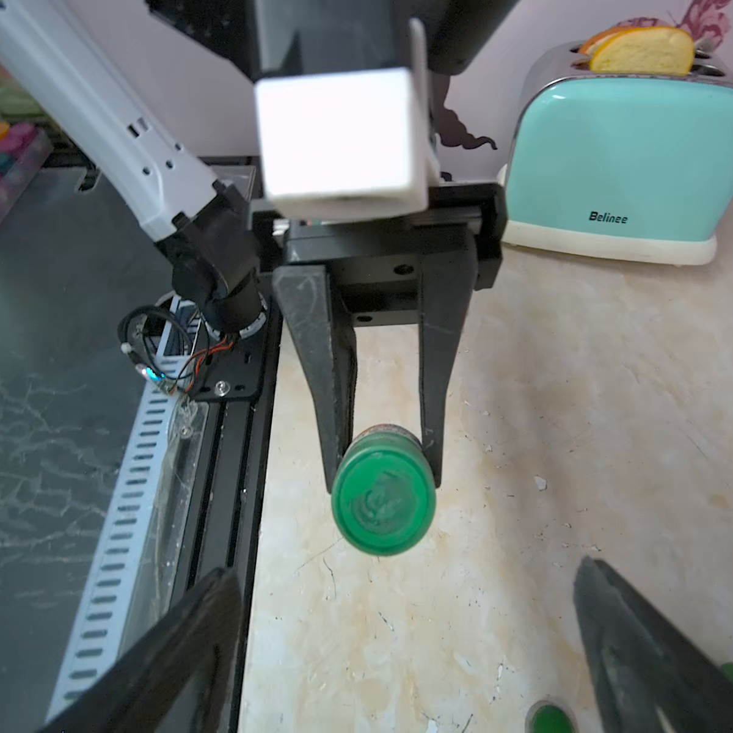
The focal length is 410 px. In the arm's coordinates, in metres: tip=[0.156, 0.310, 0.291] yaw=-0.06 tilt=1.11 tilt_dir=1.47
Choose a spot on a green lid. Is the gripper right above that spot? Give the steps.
Green lid: at (385, 487)
Going straight down, the gripper lands at: (380, 653)
Error right in the image: about -0.005 m
Error up in the image: about 0.029 m
Image right, in the arm's axes = (cos(yaw), sin(yaw)) = (cos(-0.06), sin(-0.06)) = (0.998, -0.060)
Image up, in the arm's axes = (-sin(yaw), cos(yaw)) = (0.060, 0.998)
Move = error right * image right + error up * image up = -0.005 * (0.998, -0.060) + 0.029 * (0.060, 0.998) = (-0.003, 0.029) m
New position = tip + move = (0.156, 0.310) + (-0.003, 0.029) = (0.153, 0.339) m
Distance to move = sqrt((-0.003)^2 + 0.029^2) = 0.029 m
Lined up (within 0.02 m)? 0.029 >= 0.02, so no
